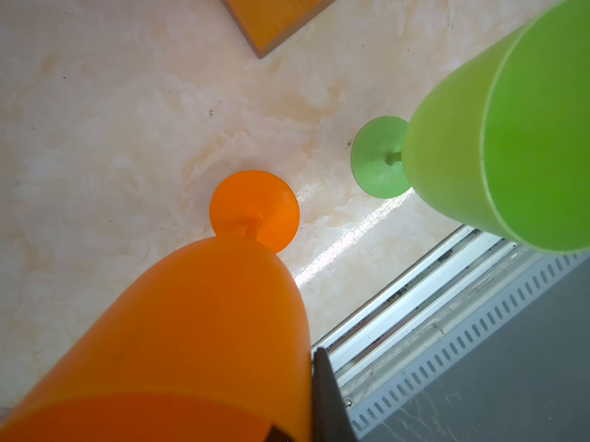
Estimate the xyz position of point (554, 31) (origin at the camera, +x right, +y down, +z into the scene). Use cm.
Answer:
(9.8, -6.7, 8.8)

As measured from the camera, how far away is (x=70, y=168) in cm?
22.8

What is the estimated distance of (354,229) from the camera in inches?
9.98

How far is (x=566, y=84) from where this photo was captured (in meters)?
0.103

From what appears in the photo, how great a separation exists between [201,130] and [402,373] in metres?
0.326

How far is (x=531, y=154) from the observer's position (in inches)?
4.95

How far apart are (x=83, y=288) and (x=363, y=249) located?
0.897 ft

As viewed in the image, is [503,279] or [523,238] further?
[503,279]

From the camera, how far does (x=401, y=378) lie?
28.3cm

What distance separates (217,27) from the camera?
0.216 meters

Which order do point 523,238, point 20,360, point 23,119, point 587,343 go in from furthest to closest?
point 587,343, point 20,360, point 23,119, point 523,238

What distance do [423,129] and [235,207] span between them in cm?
16.5

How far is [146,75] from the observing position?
8.63 inches

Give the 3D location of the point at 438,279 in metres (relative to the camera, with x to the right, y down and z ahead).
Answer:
(0.162, 0.062, 0.270)

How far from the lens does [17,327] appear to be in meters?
0.248

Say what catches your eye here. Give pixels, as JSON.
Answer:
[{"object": "orange wine glass", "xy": [202, 325]}]

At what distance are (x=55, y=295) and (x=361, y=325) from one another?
305 mm
